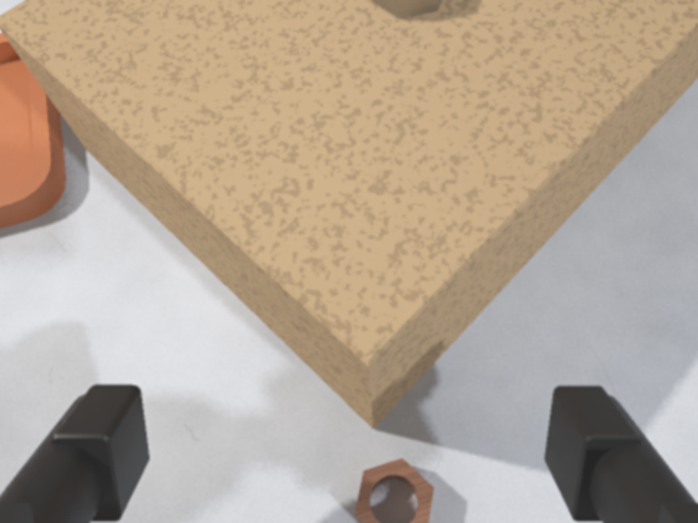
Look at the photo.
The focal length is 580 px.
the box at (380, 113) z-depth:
14.5cm
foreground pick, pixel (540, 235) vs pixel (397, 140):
pixel (397, 140)
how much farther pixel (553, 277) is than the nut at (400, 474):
3.5cm
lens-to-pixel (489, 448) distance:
16.9cm
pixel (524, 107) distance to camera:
14.3cm
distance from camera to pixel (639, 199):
20.4cm
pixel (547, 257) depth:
19.6cm
